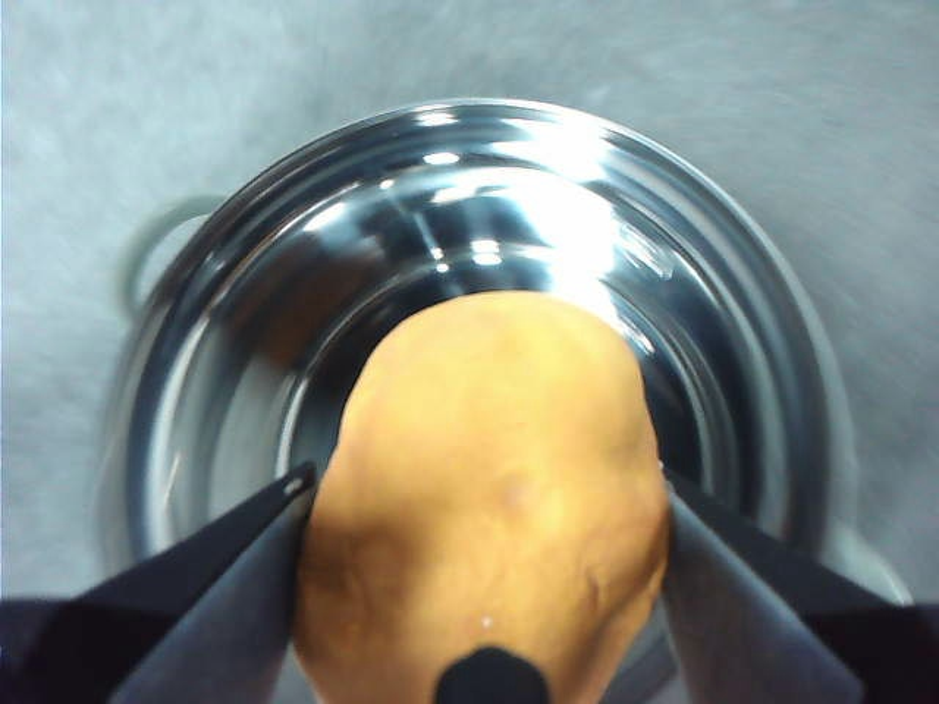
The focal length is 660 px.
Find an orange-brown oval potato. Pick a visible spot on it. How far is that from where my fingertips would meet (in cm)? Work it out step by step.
Where the fingertips would meet: pixel (480, 477), depth ≈ 13.4 cm
Orange-brown oval potato: pixel (490, 509), depth ≈ 9.1 cm
Forward = object depth - fingertip depth = 9.1 - 13.4 = -4.3 cm
Right of the fingertips ≈ 0.1 cm
Down from the fingertips ≈ -0.4 cm
Total distance = √(forward² + right² + down²) = √((-4.3)² + 0.1² + (-0.4)²) = 4.3 cm
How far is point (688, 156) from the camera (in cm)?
37.1
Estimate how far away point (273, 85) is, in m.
0.42
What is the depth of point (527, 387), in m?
0.10
